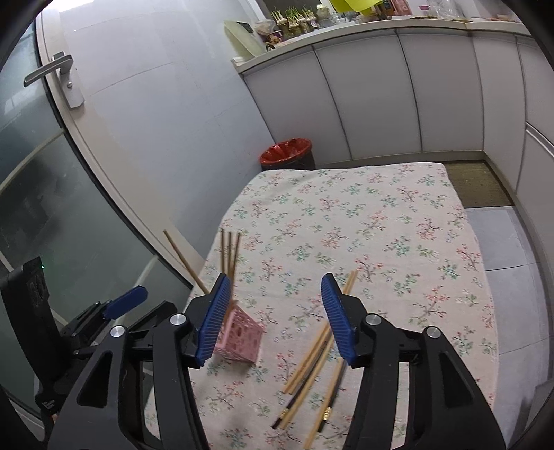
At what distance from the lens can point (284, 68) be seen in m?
0.805

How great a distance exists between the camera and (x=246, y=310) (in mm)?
389

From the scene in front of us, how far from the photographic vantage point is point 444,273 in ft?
0.865

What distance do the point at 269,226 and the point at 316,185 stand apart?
178 millimetres

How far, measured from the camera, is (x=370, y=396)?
41 mm

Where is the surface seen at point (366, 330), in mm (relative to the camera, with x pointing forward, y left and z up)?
(71, -35, -40)

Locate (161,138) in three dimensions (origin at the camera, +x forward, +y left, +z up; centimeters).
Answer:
(55.3, 35.8, 27.1)

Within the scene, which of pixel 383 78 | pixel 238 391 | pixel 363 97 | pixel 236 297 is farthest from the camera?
pixel 363 97

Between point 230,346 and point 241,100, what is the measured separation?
39.44 inches

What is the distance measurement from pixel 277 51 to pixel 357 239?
910 mm

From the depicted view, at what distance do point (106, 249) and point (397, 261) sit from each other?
0.551 meters

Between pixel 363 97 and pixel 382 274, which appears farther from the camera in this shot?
pixel 363 97

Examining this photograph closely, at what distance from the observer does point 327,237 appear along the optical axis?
1.436 feet

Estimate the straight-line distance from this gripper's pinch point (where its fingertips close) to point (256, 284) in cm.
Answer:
31.0

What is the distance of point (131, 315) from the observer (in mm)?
340

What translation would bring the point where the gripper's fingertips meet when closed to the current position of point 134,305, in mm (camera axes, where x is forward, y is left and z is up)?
(50, 153, -48)

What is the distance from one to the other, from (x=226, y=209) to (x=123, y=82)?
0.607 metres

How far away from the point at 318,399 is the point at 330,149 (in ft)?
3.552

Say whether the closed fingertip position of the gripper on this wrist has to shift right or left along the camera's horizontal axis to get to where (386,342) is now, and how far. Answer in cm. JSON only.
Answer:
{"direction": "right", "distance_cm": 3.8}

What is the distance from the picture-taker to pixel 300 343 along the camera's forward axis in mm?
299

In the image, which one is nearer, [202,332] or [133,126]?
[202,332]

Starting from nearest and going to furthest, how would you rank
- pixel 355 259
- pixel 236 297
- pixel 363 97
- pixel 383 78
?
pixel 355 259 → pixel 236 297 → pixel 383 78 → pixel 363 97

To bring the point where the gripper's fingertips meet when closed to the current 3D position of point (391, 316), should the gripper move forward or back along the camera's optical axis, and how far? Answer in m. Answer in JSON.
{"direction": "forward", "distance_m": 0.137}

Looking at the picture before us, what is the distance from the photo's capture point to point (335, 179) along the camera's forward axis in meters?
0.564

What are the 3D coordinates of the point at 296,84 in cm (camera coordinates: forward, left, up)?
(85.3, -9.2, 67.6)

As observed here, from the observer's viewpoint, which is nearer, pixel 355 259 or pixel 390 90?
pixel 355 259

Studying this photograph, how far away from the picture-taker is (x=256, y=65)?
0.828 metres
